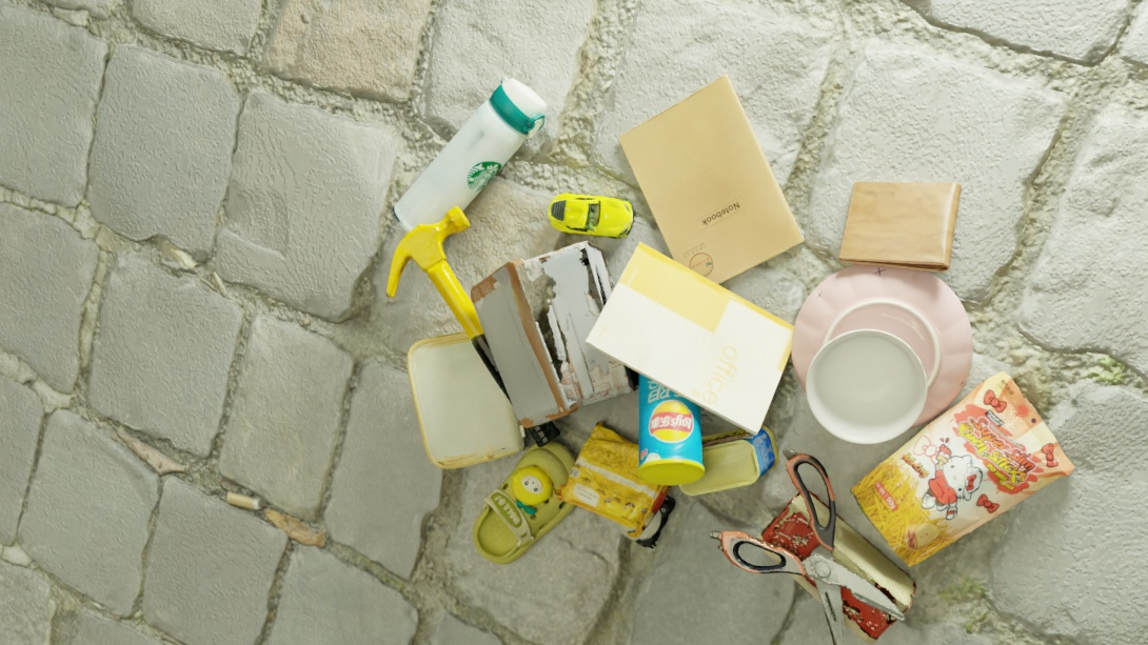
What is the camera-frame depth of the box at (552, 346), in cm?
109.0
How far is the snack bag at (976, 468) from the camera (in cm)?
102.8
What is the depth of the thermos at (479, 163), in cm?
115.7
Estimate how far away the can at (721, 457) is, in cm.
109.1
